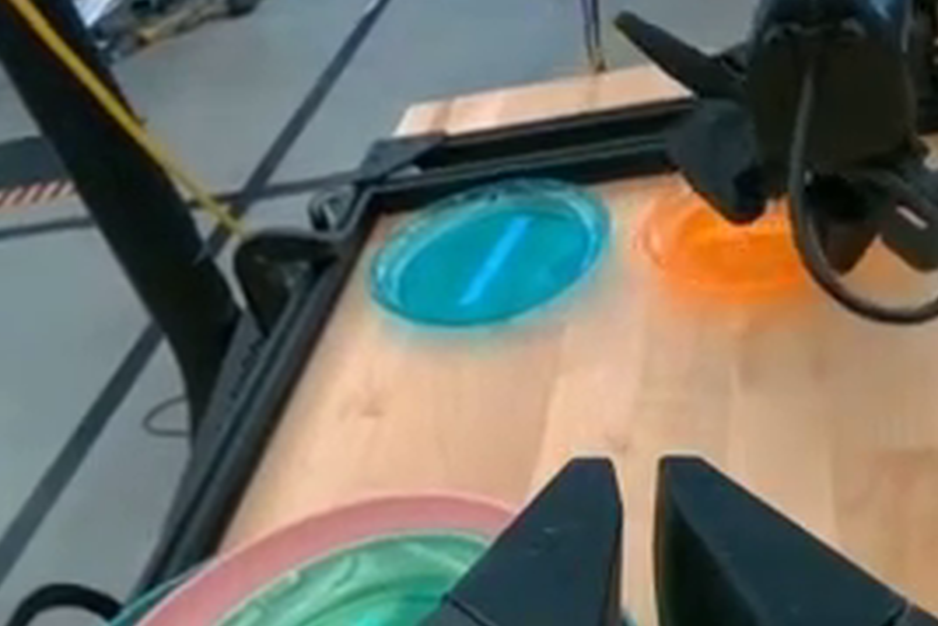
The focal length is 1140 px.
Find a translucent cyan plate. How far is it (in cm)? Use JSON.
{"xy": [491, 253], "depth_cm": 74.3}
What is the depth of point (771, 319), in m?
0.615
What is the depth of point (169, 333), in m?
1.896
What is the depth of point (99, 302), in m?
2.936
